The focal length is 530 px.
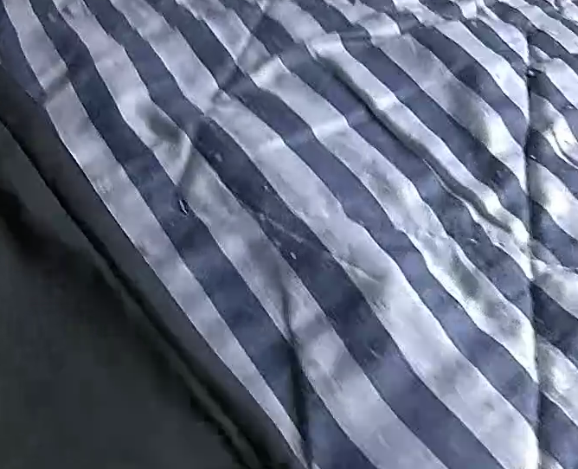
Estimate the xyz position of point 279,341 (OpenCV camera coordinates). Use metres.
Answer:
(-0.003, 0.027, 0.139)

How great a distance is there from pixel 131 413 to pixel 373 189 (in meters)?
0.095

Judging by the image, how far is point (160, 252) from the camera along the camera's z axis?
15.6cm

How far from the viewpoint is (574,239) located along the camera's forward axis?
152 mm

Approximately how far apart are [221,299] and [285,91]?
0.082 m

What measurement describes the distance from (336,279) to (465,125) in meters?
0.074

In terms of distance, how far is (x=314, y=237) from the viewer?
156mm

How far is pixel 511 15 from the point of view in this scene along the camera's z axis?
8.42 inches

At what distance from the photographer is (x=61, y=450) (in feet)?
0.418

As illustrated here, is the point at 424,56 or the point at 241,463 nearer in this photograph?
the point at 241,463

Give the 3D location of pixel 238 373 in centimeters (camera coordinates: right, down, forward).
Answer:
(-1.4, 3.5, 13.5)

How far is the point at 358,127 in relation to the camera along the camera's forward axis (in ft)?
0.583

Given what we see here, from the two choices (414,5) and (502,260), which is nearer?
(502,260)

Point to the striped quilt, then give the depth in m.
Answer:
(542,133), 0.174 m

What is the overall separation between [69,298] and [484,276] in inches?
4.76

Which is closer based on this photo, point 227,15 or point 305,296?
point 305,296

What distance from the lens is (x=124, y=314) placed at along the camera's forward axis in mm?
146

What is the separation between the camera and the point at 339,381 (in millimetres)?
133
